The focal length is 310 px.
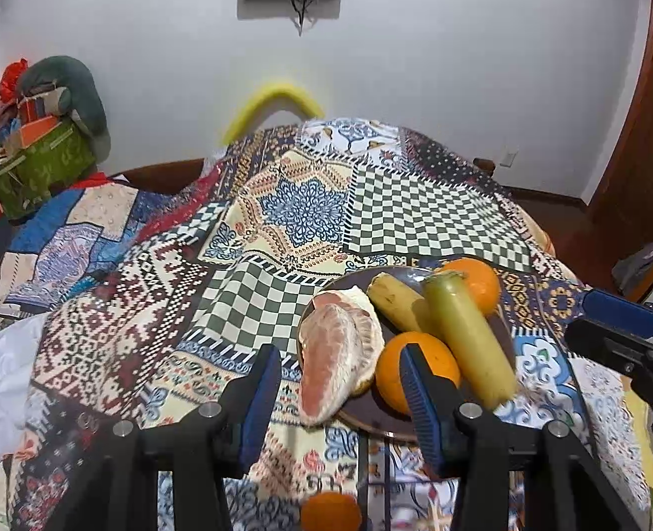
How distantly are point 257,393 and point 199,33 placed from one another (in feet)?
4.616

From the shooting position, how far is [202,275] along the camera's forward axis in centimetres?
30.3

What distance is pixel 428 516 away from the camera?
14.8 cm

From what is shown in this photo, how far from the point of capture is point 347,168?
1.553 ft

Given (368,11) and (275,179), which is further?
(368,11)

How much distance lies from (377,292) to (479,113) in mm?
1464

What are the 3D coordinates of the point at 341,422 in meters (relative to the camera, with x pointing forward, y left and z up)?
(0.205, -0.010, -0.115)

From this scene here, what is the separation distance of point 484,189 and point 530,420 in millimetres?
437

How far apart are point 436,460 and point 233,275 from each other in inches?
10.28

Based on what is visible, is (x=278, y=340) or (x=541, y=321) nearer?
(x=278, y=340)

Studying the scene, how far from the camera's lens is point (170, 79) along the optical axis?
104.2cm

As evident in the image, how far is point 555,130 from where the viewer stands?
130.6cm

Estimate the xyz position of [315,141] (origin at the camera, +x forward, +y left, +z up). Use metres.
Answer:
(0.486, 0.021, 0.208)

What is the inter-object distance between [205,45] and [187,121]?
0.367 m

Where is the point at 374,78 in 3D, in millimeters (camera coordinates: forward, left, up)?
(1159, -202, 826)

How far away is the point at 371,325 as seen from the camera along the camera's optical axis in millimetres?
255

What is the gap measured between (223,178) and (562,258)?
5.421ft

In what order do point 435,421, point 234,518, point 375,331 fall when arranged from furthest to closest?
1. point 375,331
2. point 234,518
3. point 435,421

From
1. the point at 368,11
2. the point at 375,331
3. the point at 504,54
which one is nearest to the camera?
the point at 375,331

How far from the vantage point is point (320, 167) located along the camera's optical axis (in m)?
0.468

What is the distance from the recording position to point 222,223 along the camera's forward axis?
0.348 m

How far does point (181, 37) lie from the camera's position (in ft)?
3.006

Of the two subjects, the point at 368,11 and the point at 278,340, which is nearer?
the point at 278,340
